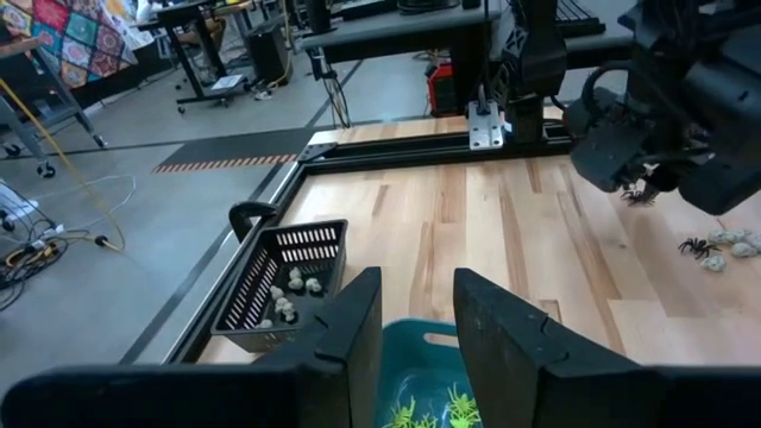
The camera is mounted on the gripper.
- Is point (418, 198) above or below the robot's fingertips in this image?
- Above.
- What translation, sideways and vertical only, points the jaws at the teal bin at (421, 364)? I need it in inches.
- Right: 0.8 inches, down: 6.9 inches.
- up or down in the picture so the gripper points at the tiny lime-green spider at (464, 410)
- Down.
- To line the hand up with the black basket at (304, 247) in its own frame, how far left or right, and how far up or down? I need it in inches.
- Left: 4.3 inches, down: 5.5 inches.
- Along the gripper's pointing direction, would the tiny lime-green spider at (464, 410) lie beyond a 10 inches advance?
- No.
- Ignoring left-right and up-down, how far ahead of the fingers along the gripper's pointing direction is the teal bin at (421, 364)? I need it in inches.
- 6.7 inches.
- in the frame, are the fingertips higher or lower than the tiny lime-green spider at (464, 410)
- Higher.
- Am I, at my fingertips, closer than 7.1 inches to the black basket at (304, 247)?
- No.
